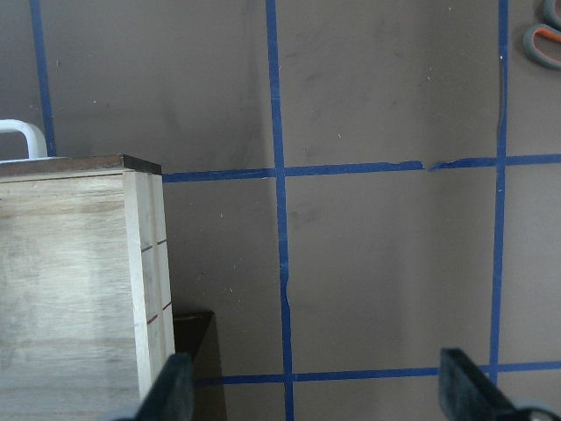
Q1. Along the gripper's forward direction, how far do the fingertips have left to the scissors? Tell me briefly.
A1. Looks like 271 mm.

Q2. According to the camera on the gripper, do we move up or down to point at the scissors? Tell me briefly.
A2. In the picture, up.

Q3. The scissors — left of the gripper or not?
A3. no

